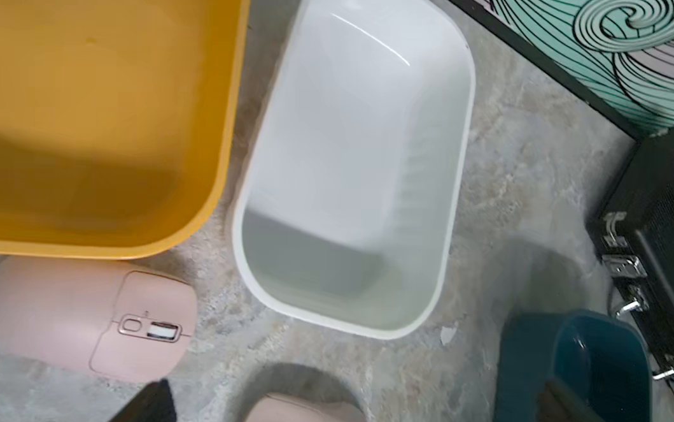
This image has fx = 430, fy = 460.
farther of the surface at (53,345) and the surface at (159,61): the surface at (159,61)
the surface at (11,416) → the surface at (18,285) length: 3 in
the surface at (149,120) z distance from camera: 11 in
